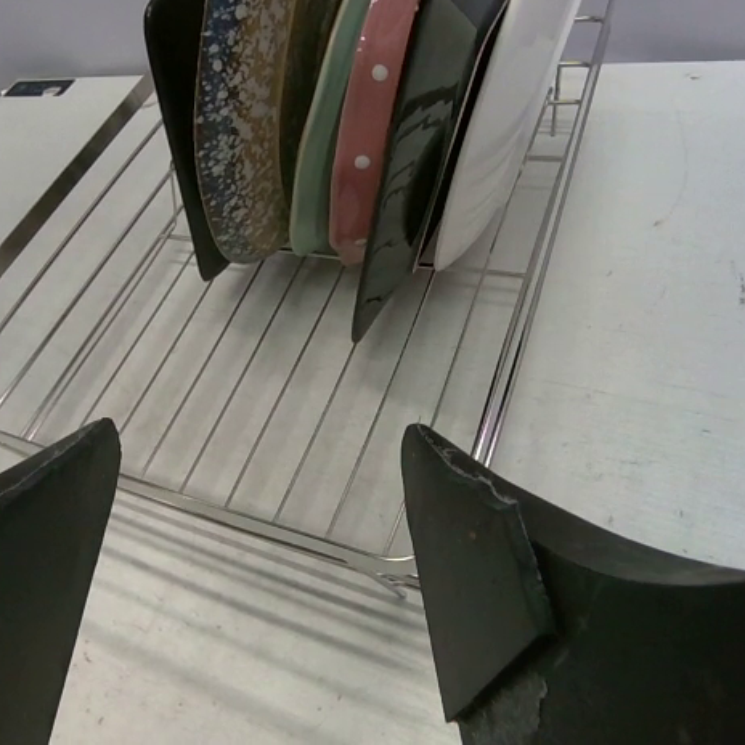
**What is the depth gap between the gripper fingertips and the dish rack located at 260,423, along the approach direction only, in mm? Use a full sentence.**
The forward offset of the dish rack located at 260,423 from the gripper's fingertips along the tool axis is 140 millimetres.

**How far ahead of your fingertips is the grey speckled located at 243,58, counting only the way the gripper faces, in mm? Use a full sentence.**
Measured along the approach axis, the fingertips are short of the grey speckled located at 243,58 by 178 millimetres.

**Relative to my fingertips, how far to the side is the grey speckled located at 243,58, in mm? Use a full sentence.**
The TCP must translate sideways to align with the grey speckled located at 243,58, by 12 millimetres to the left.

